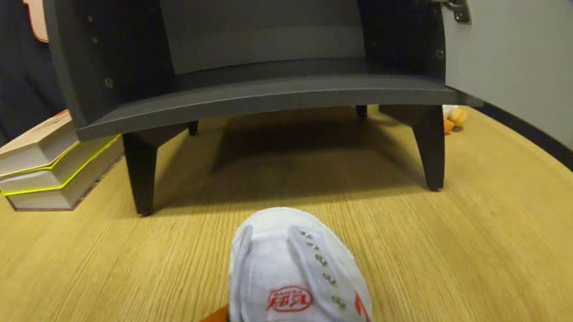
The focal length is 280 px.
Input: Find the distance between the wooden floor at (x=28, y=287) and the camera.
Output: 14.9cm
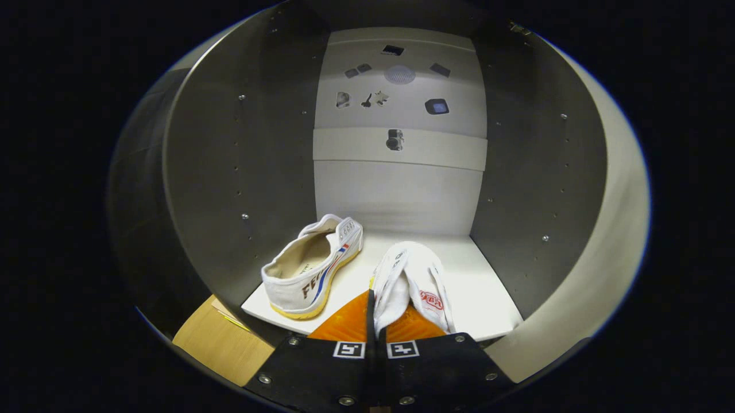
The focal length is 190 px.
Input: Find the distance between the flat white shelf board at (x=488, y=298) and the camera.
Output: 18.2cm
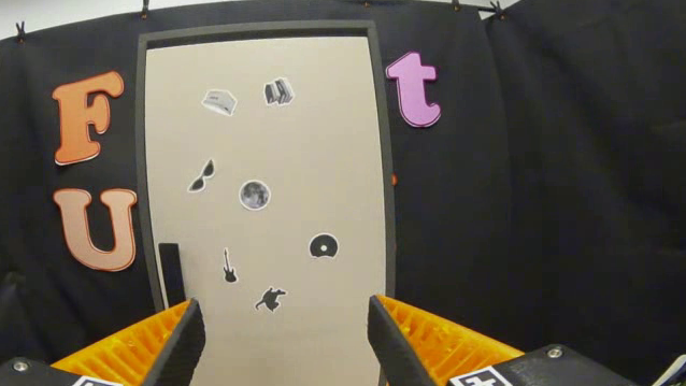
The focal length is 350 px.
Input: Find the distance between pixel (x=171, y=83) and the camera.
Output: 44.8cm
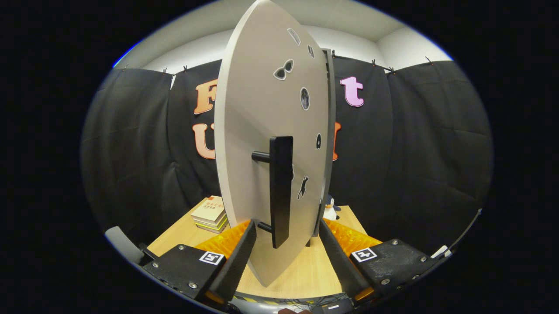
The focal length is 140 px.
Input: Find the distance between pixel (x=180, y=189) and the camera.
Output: 89.9cm
